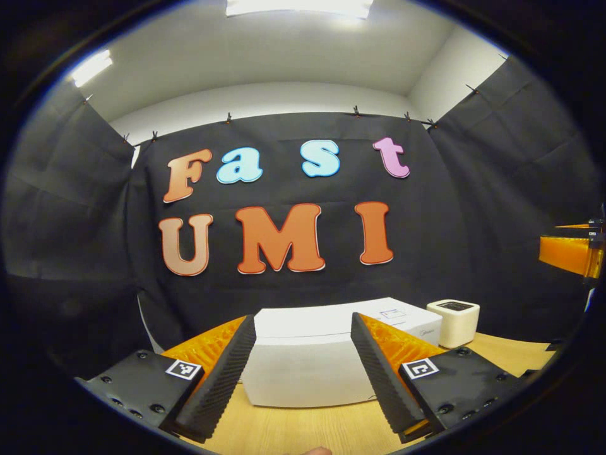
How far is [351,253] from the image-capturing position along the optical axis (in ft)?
2.616

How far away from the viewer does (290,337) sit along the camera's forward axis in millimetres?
332

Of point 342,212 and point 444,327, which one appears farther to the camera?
point 342,212

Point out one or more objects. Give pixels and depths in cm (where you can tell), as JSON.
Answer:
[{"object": "small cream square-topped appliance", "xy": [455, 322], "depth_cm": 42.8}, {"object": "boxy white microwave oven", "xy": [312, 361], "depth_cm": 29.2}, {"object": "light wooden counter", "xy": [300, 429]}]

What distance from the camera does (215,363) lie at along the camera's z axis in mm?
77

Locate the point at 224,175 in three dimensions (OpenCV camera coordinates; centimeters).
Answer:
(-39.2, -29.8, 92.9)

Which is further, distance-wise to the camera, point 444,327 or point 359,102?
point 359,102

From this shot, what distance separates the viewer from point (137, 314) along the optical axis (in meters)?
0.714

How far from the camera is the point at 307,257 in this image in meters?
0.805

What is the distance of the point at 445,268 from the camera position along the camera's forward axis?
70.4cm

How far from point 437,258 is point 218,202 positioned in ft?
3.378

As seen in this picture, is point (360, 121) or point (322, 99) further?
point (322, 99)

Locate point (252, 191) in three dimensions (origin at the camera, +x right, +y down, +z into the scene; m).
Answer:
(-0.231, -0.191, 0.898)

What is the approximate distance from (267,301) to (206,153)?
0.934 metres

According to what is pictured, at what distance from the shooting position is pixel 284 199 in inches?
34.47

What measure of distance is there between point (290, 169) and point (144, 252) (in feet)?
3.077

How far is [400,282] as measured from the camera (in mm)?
738

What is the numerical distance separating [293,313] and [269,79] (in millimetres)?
2578
